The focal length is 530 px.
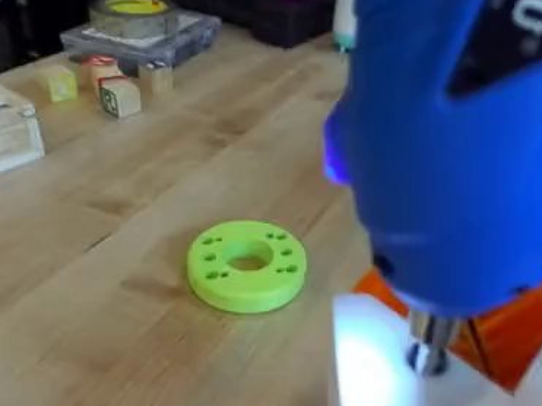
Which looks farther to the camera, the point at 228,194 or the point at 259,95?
the point at 259,95

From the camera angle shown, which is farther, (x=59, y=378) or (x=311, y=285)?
(x=311, y=285)

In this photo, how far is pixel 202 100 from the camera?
65.6 cm

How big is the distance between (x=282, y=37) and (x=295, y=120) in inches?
9.54

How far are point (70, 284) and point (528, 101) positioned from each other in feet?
1.236

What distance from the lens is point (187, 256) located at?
393 millimetres

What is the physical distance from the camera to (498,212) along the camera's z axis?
6.9cm

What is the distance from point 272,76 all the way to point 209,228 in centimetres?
34.4

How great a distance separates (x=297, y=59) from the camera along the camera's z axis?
0.792m

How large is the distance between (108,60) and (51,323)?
1.258ft

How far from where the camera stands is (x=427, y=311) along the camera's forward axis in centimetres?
10.2

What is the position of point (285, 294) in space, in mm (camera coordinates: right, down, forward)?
(11, 65, 373)

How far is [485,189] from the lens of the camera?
0.068 meters

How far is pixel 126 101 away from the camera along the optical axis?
0.598 m

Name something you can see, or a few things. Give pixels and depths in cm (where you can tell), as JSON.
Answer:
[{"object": "pale wood table", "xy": [24, 326], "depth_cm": 35.5}, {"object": "lime-green disc", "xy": [246, 266], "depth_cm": 40.9}, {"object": "orange fin", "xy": [522, 329]}, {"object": "holder", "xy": [498, 399]}]

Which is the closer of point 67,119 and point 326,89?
point 67,119

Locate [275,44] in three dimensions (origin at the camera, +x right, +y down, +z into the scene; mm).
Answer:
(8, -243, 831)

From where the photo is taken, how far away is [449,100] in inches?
2.60
